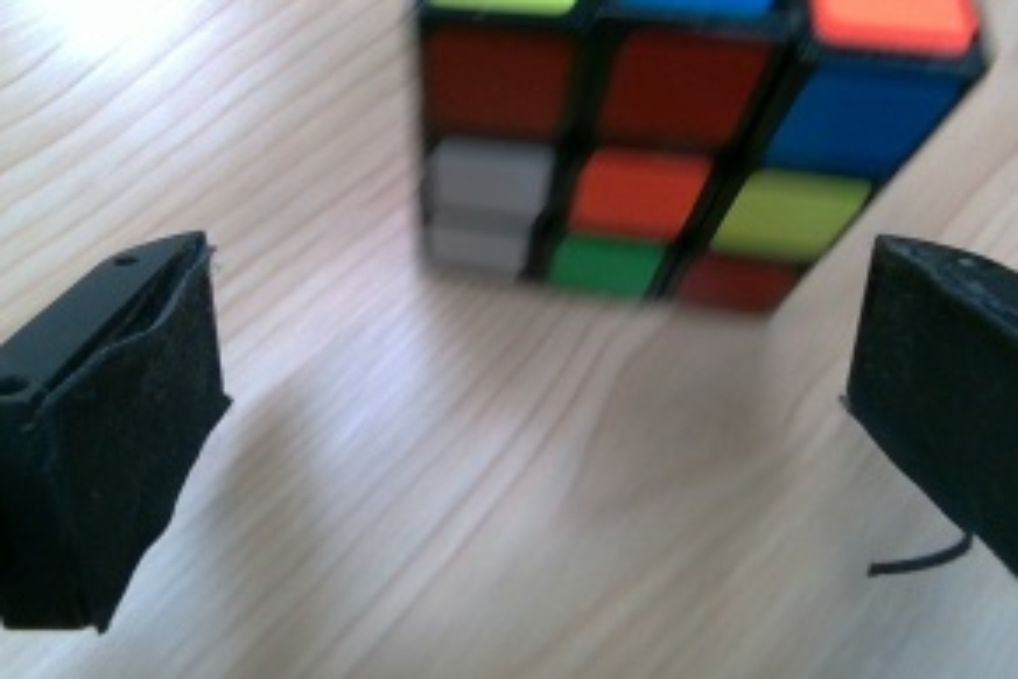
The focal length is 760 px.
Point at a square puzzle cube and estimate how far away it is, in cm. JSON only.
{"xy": [701, 50], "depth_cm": 7.4}
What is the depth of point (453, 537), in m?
0.103
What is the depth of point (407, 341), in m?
0.118
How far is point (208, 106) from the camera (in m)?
0.141
